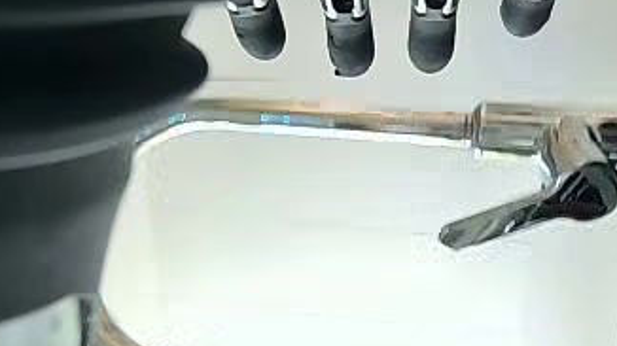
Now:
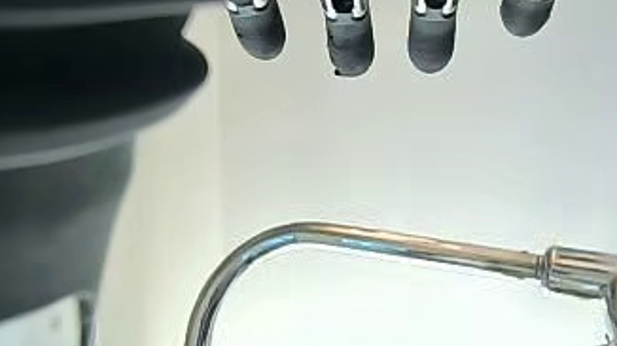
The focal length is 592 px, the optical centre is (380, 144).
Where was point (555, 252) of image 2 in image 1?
[485, 108]
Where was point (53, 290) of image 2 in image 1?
on the gripper
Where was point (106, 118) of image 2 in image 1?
on the gripper
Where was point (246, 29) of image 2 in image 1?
on the gripper
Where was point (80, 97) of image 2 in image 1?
on the gripper
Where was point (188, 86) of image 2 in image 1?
on the gripper
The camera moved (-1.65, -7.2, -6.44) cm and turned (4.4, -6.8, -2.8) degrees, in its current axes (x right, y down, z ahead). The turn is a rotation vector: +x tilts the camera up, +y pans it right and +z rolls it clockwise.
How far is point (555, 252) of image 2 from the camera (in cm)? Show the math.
Same point in image 1: (485, 108)
Lens distortion: small
Without the rotation = (485, 108) rotated by (-4.4, 6.8, 2.8) degrees = (560, 160)
Disparity in y = 160 − 252 = -92 px
Pixels from centre = 160 − 144 = 16 px
Depth = (focal length × move down − pixels from centre × move ahead) ÷ disparity = (592 × (-7.2) − 16 × (-6.44)) ÷ (-92) = (-4262.4 − (-103.04)) ÷ (-92) = -4159.36 ÷ (-92) = 45.2 cm
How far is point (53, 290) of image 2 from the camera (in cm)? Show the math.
Same point in image 1: it moves with the camera, so can't triangulate
Estimated depth ≈ 5.9 cm
